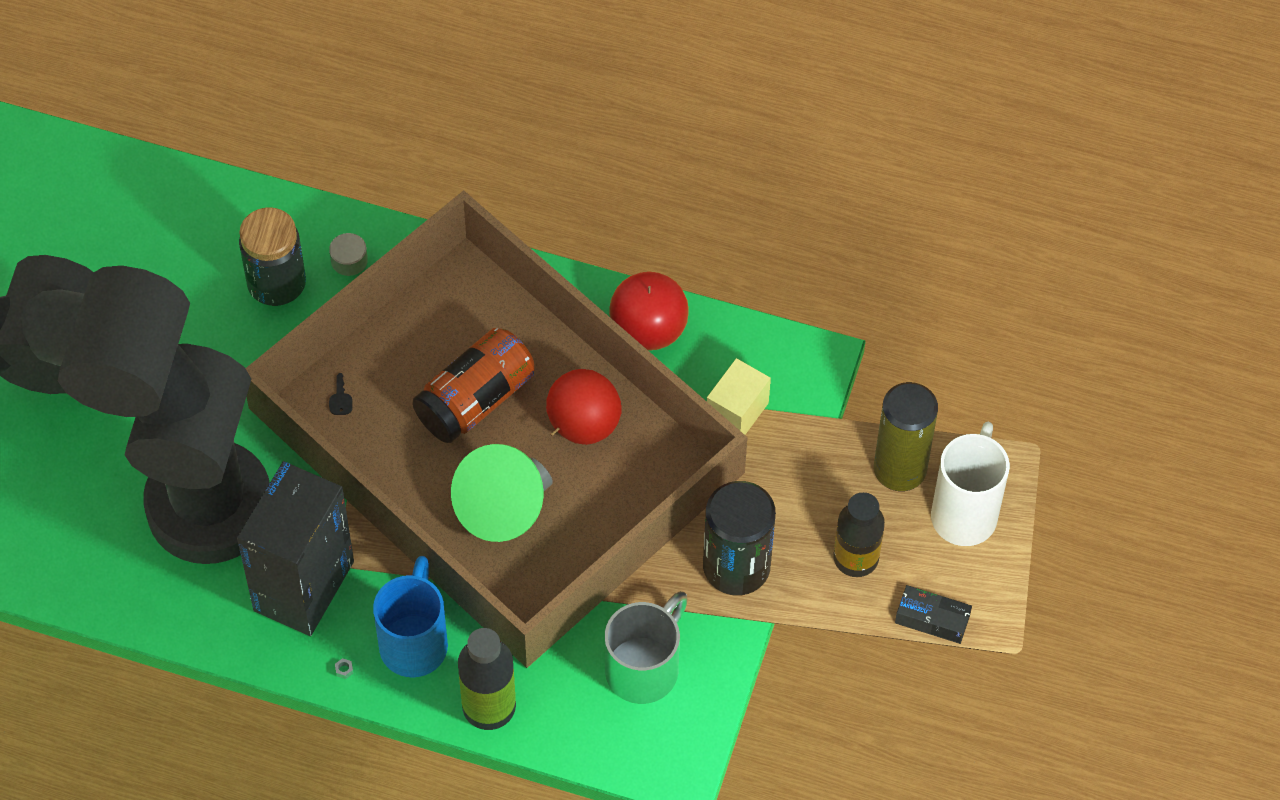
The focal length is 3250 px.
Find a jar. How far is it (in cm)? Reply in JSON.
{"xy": [474, 385], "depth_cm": 318.9}
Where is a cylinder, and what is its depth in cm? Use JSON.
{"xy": [348, 254], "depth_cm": 330.8}
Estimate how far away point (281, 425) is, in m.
3.198
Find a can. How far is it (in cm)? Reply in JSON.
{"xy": [738, 537], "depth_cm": 304.4}
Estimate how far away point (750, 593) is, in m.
3.151
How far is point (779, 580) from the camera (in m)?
3.158
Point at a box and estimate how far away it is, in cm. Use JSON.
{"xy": [296, 548], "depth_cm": 299.3}
